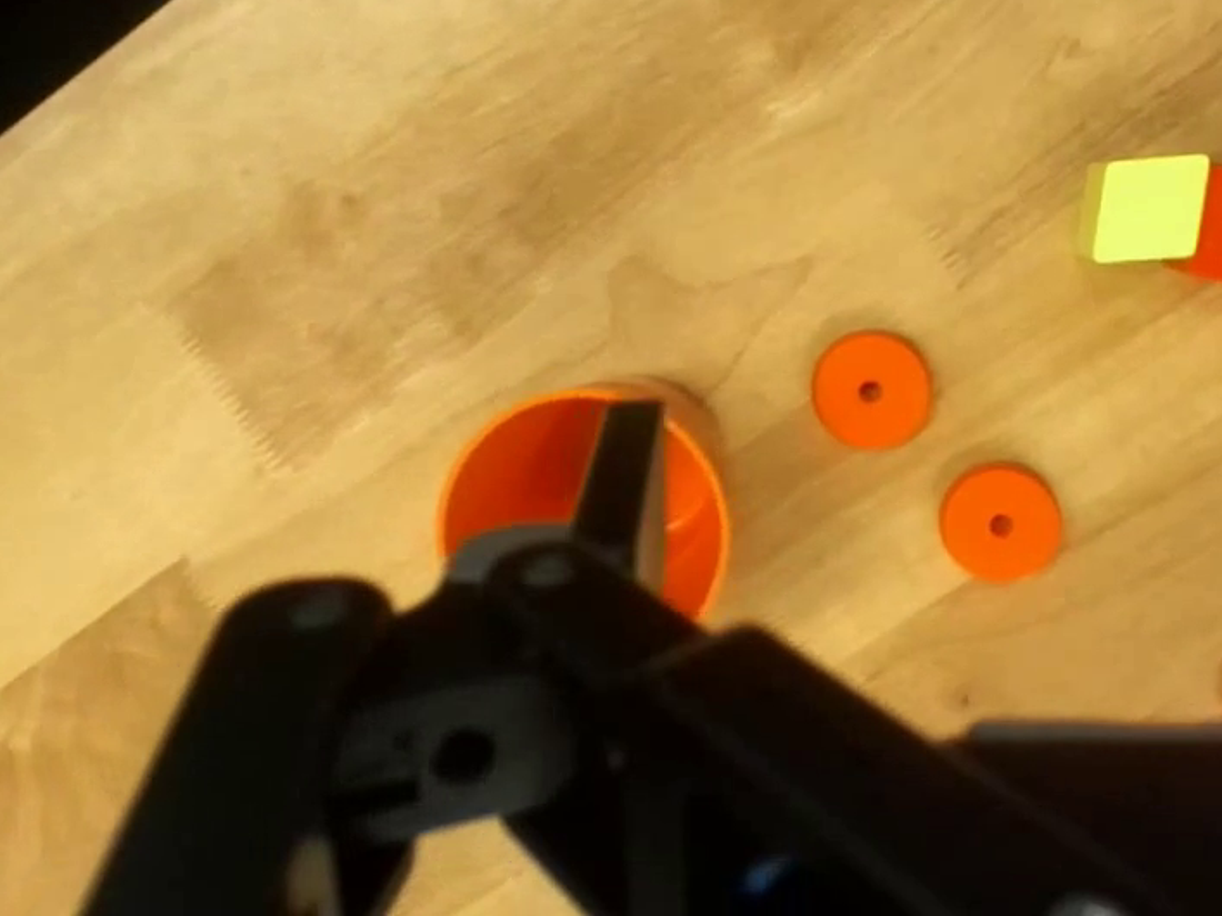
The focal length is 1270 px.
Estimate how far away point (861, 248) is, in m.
0.40
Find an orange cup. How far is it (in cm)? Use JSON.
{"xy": [519, 469], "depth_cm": 36.3}
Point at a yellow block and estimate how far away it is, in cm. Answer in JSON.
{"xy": [1141, 196], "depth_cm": 35.6}
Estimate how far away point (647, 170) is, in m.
0.40
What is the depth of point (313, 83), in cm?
40.6
